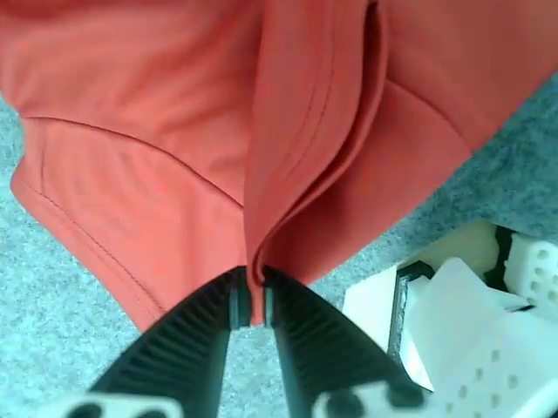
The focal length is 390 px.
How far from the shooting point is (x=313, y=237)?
15.5 cm

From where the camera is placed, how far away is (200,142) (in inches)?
6.59

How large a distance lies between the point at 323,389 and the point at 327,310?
1.09 inches

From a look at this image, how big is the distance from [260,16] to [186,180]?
7.3cm

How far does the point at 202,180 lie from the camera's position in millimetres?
173

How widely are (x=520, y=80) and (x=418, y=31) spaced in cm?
4.7

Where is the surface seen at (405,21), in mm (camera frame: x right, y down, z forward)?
(46, -67, 141)

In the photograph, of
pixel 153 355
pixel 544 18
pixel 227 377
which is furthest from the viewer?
pixel 227 377

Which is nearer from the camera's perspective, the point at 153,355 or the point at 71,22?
the point at 153,355

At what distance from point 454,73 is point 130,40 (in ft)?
0.41

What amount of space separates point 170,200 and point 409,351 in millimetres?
152

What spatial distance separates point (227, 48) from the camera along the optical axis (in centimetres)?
15.5

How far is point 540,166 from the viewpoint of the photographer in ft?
0.59

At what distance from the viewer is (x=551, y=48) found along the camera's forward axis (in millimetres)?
148

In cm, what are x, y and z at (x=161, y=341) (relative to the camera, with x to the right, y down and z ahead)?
(-2.7, 3.1, 9.4)

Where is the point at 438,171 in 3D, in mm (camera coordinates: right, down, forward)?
(66, -16, 160)

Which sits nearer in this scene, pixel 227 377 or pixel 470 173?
pixel 470 173

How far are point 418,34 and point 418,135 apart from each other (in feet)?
0.12

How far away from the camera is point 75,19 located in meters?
0.15

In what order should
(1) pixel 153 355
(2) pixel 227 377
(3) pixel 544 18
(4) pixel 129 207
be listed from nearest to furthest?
(1) pixel 153 355 → (3) pixel 544 18 → (4) pixel 129 207 → (2) pixel 227 377

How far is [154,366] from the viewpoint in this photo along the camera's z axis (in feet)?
0.28

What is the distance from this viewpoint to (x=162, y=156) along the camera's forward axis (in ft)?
0.56

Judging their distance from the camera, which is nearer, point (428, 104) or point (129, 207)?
point (428, 104)
